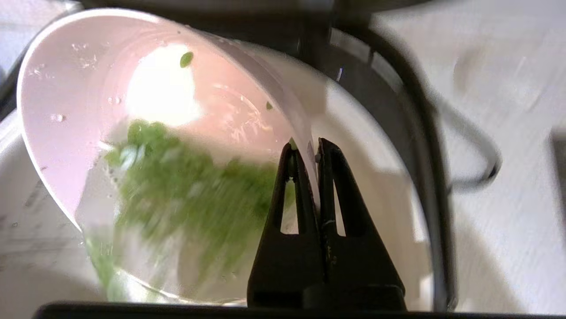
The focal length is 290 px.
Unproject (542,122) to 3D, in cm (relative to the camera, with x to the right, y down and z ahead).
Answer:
(31.9, -4.5, 35.2)

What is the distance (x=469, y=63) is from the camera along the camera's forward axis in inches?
14.51

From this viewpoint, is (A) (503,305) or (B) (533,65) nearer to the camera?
(A) (503,305)

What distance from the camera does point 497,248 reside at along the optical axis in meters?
0.308

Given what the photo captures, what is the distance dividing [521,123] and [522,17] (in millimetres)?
122

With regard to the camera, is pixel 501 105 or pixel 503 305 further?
pixel 501 105

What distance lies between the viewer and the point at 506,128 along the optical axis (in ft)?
1.145

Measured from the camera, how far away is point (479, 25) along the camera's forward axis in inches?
13.08

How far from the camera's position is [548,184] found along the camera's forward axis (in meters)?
0.330

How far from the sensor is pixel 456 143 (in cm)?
34.1

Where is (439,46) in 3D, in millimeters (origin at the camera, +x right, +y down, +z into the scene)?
(194, -141, 357)

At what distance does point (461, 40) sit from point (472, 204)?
198 millimetres

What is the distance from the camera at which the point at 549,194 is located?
32.6 centimetres

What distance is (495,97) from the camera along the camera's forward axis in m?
0.358

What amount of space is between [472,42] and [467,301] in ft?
0.979

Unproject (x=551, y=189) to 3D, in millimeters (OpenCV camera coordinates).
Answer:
(307, 34, 329)

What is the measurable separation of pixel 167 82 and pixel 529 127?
41.8 cm

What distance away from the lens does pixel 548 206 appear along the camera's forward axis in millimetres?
323

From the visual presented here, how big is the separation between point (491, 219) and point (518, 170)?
71 mm

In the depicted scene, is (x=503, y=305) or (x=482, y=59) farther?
(x=482, y=59)

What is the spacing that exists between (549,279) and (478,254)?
0.236 feet
